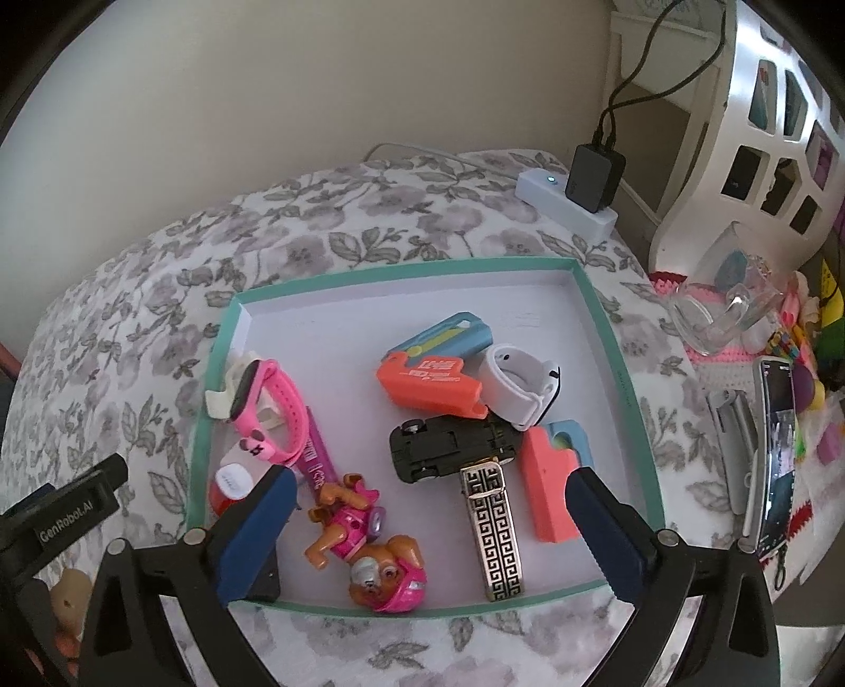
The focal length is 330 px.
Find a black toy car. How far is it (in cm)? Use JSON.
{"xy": [454, 444], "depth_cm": 17.7}
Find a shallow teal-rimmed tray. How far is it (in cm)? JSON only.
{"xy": [403, 271], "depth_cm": 24.4}
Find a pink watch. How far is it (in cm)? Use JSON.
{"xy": [264, 407], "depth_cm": 19.2}
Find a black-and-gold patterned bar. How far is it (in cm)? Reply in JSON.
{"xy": [494, 534], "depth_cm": 15.0}
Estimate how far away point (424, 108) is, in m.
0.356
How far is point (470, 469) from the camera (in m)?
0.155
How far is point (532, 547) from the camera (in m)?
0.167
